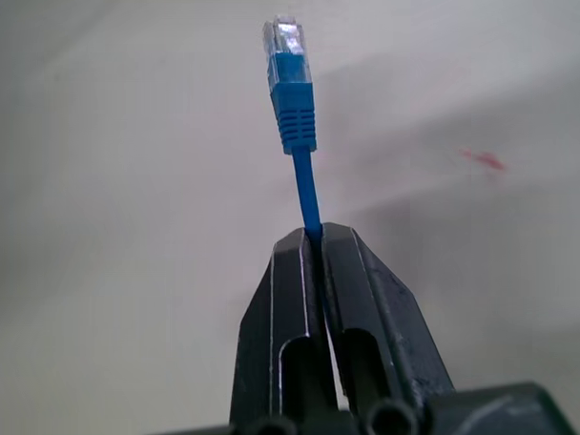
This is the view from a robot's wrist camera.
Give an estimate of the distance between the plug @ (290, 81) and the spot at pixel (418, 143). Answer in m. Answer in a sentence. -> The segment joining the plug @ (290, 81) and the spot at pixel (418, 143) has a length of 0.065 metres.
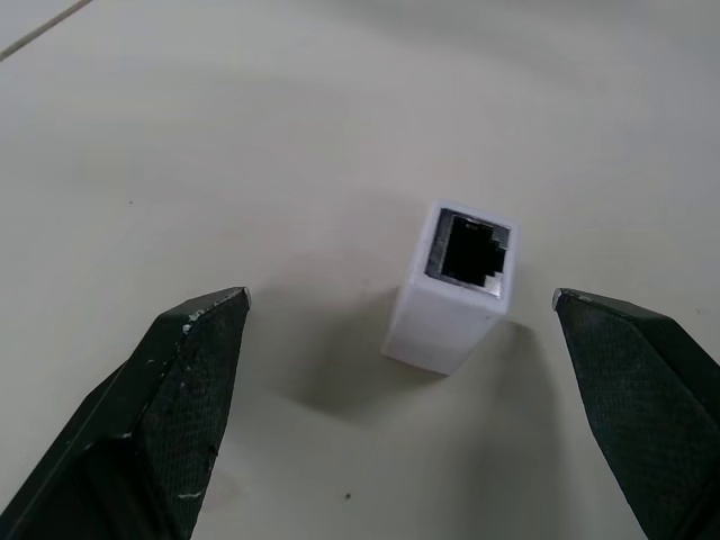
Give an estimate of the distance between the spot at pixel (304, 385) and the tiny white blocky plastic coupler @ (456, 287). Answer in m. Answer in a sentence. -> The segment joining the spot at pixel (304, 385) and the tiny white blocky plastic coupler @ (456, 287) has a length of 0.040 metres.
